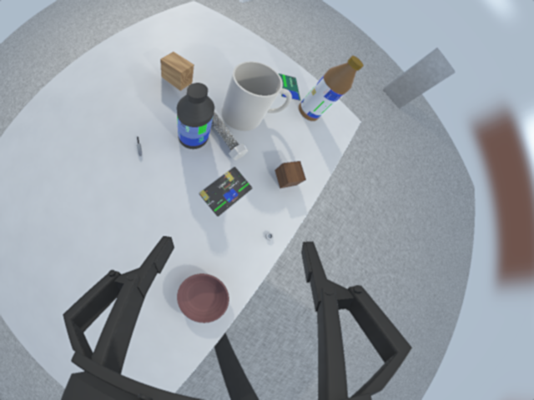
As viewed from the wrist camera, by how much is the bowl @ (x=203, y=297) above or below the gripper's line? Answer in inches. down: 7.9 inches
Forward distance along the approach axis, fingertips to the bottle @ (x=194, y=117)? Answer in inches. around 7.5 inches
sideways move needed to align with the block @ (x=289, y=174)? Answer in inches. right: 2.3 inches
How far does the card @ (x=225, y=191) sit from the gripper fingertips? Answer in inches. around 9.7 inches
The gripper must shift which way to line up with the plug, left or right? left
Determine the axial distance between the fingertips and the point at (x=135, y=202). Answer in inches. around 6.6 inches
